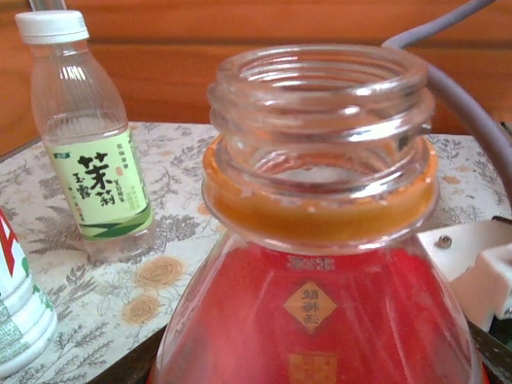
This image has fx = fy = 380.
After rotating the frame by 180°, which direction from the white cap seen at x=44, y=26, right or left, would you look to find the red bottle seen at x=318, y=325?
left

From a fixed spot the same distance from both, which of the pale green label seen at x=100, y=176 or the white cap seen at x=44, y=26 would need less zoom to fill the frame?
the pale green label

Trading the positions of the white cap seen at x=44, y=26 and the red bottle seen at x=318, y=325, which of them, the red bottle seen at x=318, y=325 or the white cap seen at x=44, y=26, moves to the left?
the red bottle

If the arm drove the camera straight at either of the red bottle seen at x=318, y=325 or the pale green label seen at x=100, y=176 at the same speed, which would leave more time to stop before impact?
the pale green label

Towing the red bottle seen at x=318, y=325 and the pale green label seen at x=100, y=176 away from the lens together, is the pale green label seen at x=100, y=176 the trailing one?
no

If the white cap seen at x=44, y=26 were set centered on the pale green label seen at x=100, y=176, would some of the pale green label seen at x=100, y=176 still show around it when seen from above?
yes

